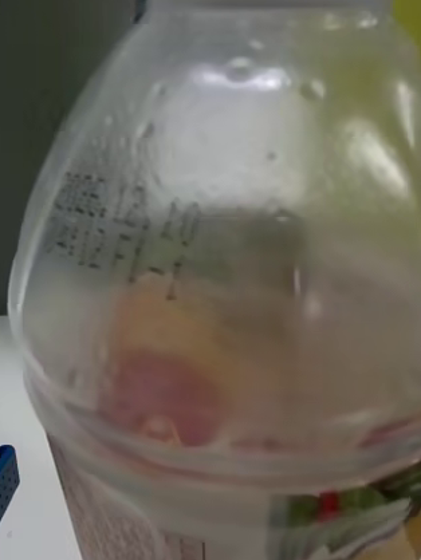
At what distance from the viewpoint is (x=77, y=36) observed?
0.834 feet

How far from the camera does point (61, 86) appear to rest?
259mm

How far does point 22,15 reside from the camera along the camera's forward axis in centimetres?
23.1

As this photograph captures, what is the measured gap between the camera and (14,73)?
0.241 m

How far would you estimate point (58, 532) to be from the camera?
194mm

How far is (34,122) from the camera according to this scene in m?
0.258
